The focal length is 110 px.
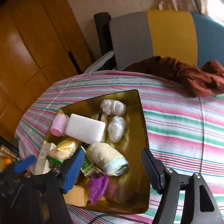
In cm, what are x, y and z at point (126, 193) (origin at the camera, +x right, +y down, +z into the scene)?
(2.8, 15.5, 15.7)

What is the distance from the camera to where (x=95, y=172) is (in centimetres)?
17.0

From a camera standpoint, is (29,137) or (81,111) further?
(29,137)

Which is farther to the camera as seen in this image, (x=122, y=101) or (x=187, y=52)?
(x=187, y=52)

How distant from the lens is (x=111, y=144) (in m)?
0.243

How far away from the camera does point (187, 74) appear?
26.0 centimetres

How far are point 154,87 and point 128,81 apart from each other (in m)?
0.115

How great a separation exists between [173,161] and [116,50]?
0.991 meters

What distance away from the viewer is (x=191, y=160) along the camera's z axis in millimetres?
156

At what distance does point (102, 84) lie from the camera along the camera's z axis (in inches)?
17.99

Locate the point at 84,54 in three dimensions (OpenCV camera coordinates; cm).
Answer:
(-35.5, -75.7, 120.6)

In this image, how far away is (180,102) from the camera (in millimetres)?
263

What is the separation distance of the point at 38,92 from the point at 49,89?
0.187m

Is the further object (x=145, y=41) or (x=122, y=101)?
(x=145, y=41)

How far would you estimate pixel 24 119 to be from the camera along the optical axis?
1.823 feet

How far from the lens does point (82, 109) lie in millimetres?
344

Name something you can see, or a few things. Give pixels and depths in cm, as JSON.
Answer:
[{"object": "gold tray", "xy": [132, 137], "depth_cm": 23.9}, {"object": "white sponge block", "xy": [85, 128], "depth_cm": 23.5}, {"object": "brown garment", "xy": [192, 77], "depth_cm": 25.2}, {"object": "rolled cream cloth", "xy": [108, 158], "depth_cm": 16.4}, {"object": "striped cloth", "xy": [192, 137], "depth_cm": 18.6}, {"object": "pink roller", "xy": [59, 126], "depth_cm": 25.9}]

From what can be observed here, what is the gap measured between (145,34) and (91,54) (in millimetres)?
866
